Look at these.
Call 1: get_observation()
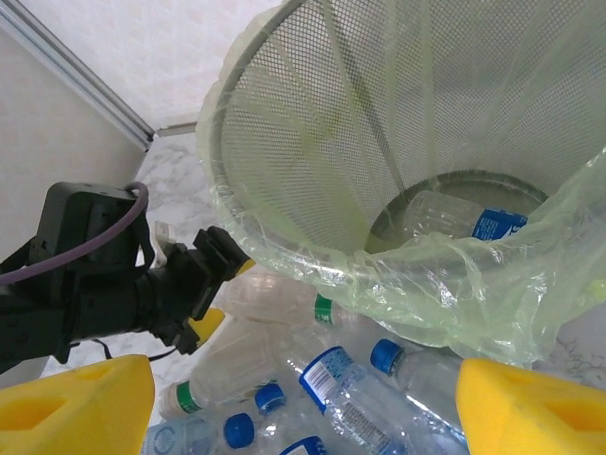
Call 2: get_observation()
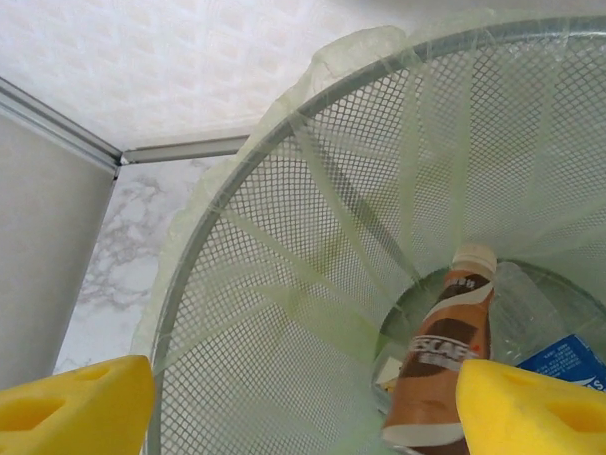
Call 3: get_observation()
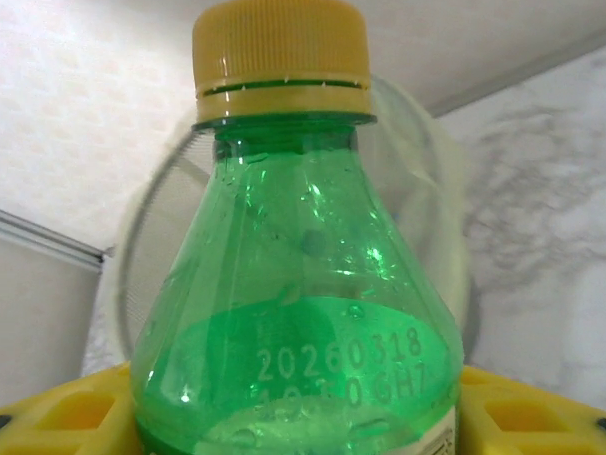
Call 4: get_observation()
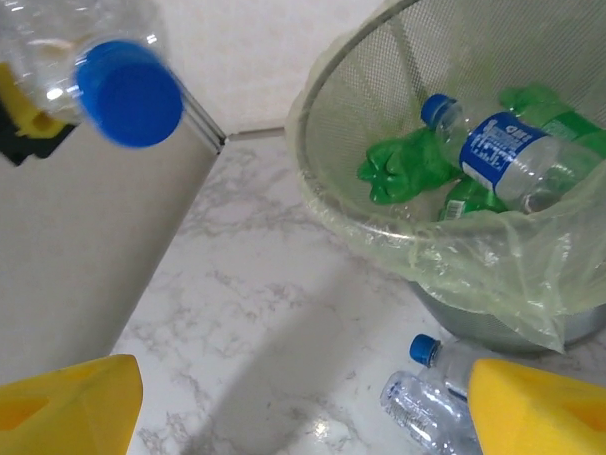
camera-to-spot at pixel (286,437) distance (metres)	0.470
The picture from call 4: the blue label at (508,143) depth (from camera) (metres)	0.284
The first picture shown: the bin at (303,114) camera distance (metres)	0.336
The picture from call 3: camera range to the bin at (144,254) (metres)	0.341
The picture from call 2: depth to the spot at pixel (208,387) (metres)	0.189
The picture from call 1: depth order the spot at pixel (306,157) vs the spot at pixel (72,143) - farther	spot at pixel (72,143)
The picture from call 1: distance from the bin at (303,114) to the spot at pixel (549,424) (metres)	0.305
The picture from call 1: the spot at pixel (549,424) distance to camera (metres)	0.062
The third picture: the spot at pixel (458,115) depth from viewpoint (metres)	0.547
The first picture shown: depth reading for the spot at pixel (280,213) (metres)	0.278
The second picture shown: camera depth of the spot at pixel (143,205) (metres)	0.653
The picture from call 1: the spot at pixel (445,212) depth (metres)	0.405
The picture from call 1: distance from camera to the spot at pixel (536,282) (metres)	0.127
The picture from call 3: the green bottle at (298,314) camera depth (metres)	0.061
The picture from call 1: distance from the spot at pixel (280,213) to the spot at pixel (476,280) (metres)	0.163
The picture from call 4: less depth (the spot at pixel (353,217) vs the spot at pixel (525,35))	spot at pixel (353,217)
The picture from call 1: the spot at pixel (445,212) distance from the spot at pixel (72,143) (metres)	0.706
